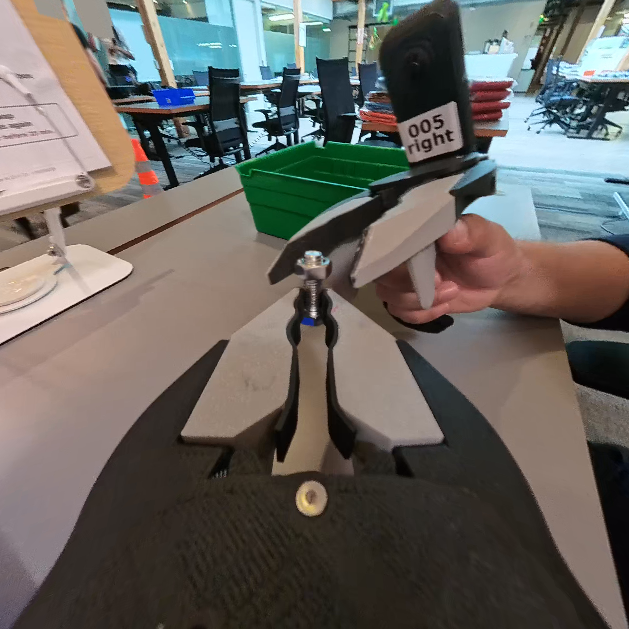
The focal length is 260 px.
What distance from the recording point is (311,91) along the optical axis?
3.765 meters

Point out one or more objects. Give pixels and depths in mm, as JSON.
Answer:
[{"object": "sign stand", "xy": [51, 142], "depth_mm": 252}, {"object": "silver nut", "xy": [313, 267], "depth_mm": 121}, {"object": "green bin", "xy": [306, 190], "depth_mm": 341}, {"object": "grey table", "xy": [153, 323], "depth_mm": 292}, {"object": "silver bolt", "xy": [311, 299], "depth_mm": 129}]

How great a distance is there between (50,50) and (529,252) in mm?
473

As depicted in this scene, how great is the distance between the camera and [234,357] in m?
0.088

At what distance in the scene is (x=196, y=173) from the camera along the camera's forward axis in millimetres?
3472

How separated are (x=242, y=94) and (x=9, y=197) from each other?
12.891 feet

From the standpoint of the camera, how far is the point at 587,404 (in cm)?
101.5

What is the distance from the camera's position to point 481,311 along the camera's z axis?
0.289m

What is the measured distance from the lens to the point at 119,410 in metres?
0.217

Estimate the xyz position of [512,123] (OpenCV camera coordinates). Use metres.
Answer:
(3.689, -3.542, 4.907)

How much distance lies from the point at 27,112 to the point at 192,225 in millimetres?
246

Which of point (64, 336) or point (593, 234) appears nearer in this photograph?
point (64, 336)

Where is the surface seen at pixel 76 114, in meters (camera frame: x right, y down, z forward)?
(-0.239, -0.200, 0.264)

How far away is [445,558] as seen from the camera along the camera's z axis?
0.043 metres

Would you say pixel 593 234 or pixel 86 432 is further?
pixel 593 234

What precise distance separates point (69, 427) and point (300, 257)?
0.758 ft

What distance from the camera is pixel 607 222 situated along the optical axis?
2.126 m
